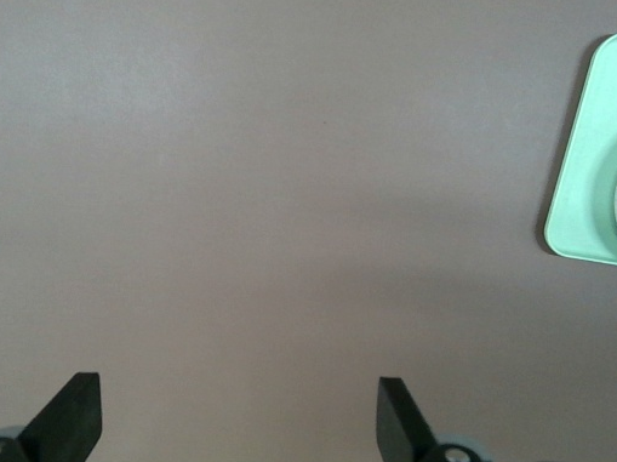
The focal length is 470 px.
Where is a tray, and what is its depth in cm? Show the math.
Position in the image: (587, 172)
Opposite edges: (597, 261), (601, 44)
Apparent size = sqrt((601 - 597)^2 + (261 - 44)^2) = 217 px
Actual size ≈ 26.0 cm
Distance = focal length * actual size / apparent size = 470 * 26.0 / 217 = 56.3 cm
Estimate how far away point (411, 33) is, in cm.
54.1
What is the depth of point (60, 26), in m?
0.538
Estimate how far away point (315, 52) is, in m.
0.544
